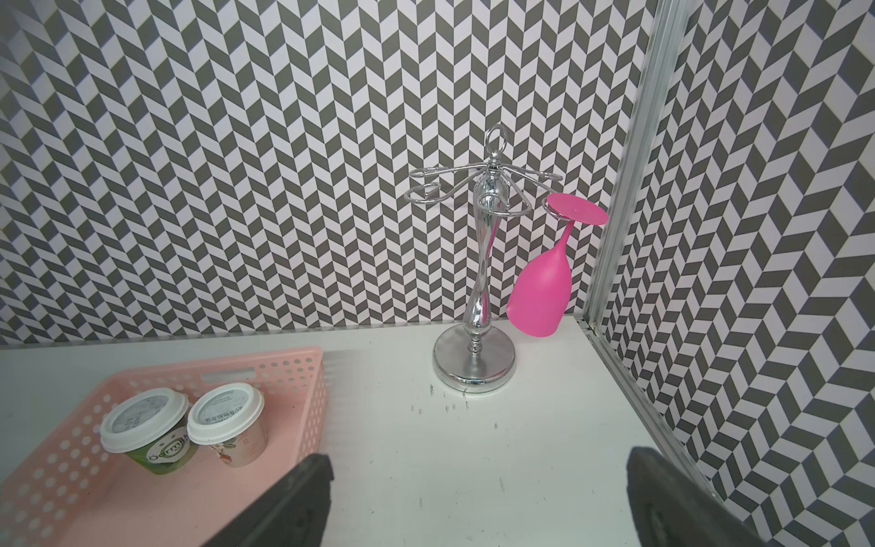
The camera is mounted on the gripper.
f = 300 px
Input: After spinning the image half a turn, is the salmon-pink basket at <159, 508> on the right-hand side?
[A] no
[B] yes
Output: B
Input: Relative to the salmon-pink basket at <159, 508>, is steering to the right a move away from or toward it?
[A] toward
[B] away from
Output: B
